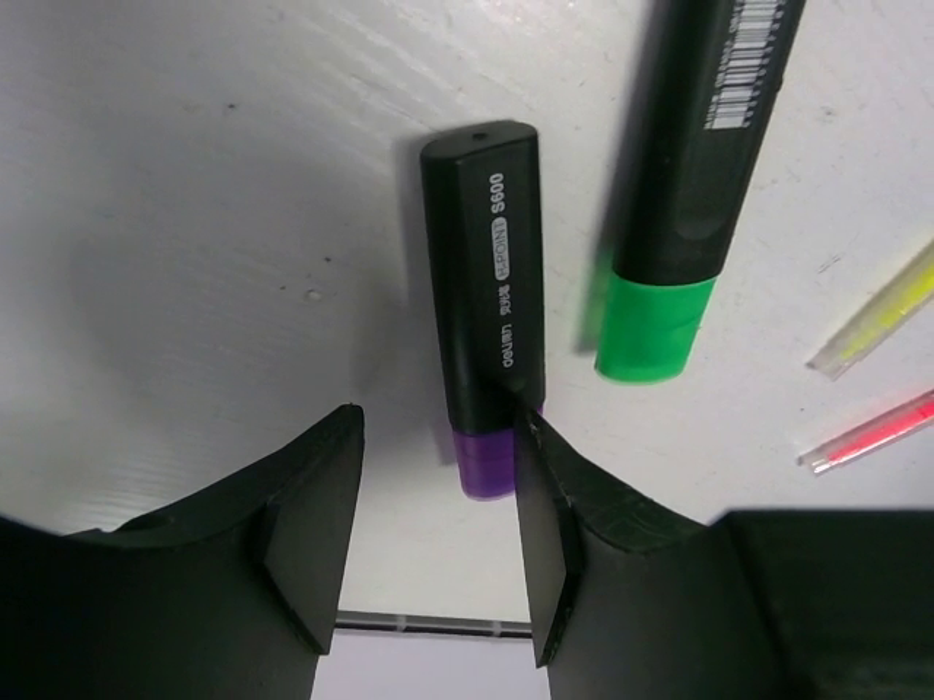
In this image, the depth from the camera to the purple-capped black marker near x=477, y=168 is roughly 10 cm.
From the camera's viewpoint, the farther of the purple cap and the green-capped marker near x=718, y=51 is the purple cap.
